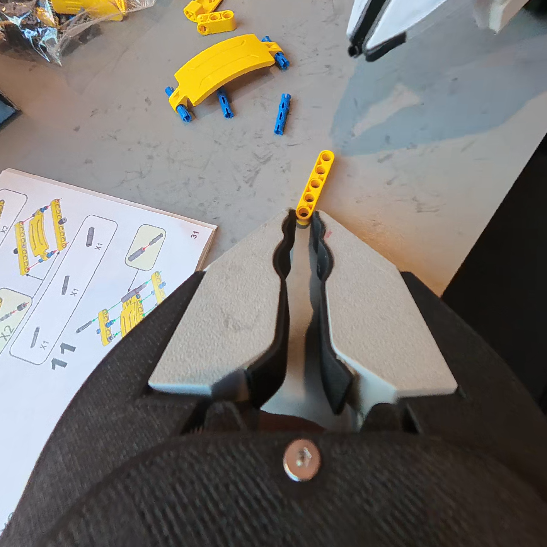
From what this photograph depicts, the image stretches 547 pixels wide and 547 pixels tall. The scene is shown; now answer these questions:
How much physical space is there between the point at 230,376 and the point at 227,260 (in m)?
0.042

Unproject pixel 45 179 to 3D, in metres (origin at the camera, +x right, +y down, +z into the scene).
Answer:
(-0.122, -0.053, 0.179)

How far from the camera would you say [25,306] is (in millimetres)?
162

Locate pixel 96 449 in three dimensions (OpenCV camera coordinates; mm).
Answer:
(-30, 30, 62)

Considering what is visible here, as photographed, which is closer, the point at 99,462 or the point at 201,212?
the point at 99,462

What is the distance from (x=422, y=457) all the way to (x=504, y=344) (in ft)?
0.696

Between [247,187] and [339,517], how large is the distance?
0.141 meters

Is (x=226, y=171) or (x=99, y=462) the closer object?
(x=99, y=462)

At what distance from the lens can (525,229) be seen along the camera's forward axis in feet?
0.695

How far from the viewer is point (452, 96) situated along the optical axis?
15.4 cm

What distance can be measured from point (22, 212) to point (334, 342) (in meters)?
0.182

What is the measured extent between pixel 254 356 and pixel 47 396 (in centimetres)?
12.2

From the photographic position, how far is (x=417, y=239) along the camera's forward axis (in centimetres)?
14.2

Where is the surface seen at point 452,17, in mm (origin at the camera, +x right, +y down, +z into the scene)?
(109, -156, 163)

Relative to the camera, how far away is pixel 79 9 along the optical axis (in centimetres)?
18.9

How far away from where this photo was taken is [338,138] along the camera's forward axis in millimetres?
159

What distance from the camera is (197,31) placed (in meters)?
0.187

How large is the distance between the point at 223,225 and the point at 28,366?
0.104 m

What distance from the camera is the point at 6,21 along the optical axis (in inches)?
7.53

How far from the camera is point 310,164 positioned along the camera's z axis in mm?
158
